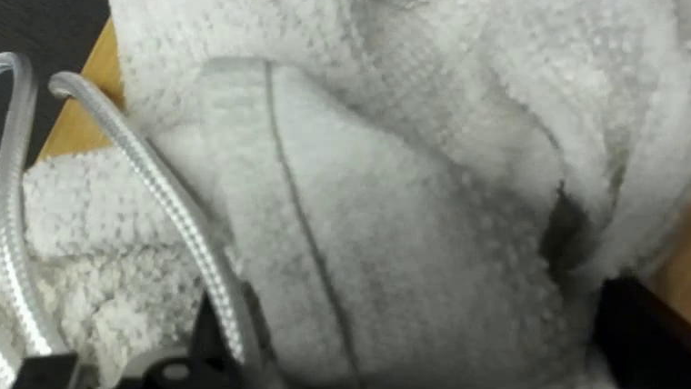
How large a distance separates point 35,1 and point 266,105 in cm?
103.1

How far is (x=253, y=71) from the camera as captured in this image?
14.6 cm

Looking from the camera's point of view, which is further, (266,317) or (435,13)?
(435,13)

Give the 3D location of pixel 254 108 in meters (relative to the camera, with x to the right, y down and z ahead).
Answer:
(-0.020, -0.018, 0.143)

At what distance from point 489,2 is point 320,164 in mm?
54

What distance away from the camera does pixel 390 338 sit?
5.32 inches

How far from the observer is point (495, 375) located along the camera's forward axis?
0.452 feet

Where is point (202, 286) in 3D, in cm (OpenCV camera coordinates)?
(-3.2, 2.1, 14.8)

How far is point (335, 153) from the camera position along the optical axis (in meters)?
0.140

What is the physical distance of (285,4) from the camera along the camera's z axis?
151 mm

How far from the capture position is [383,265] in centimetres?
13.6

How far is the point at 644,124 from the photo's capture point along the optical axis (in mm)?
146

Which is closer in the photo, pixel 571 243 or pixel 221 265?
pixel 221 265

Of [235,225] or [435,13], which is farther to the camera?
[435,13]

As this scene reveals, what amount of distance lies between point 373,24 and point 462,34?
0.067 feet

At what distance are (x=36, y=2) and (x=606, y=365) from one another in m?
1.076

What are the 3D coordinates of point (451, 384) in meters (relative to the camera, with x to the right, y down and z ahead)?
(0.022, 0.039, 0.137)

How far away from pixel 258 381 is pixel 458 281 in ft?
0.147

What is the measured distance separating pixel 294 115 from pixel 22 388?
7.5 centimetres

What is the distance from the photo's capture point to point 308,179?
0.457 ft

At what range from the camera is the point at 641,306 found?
0.145 meters
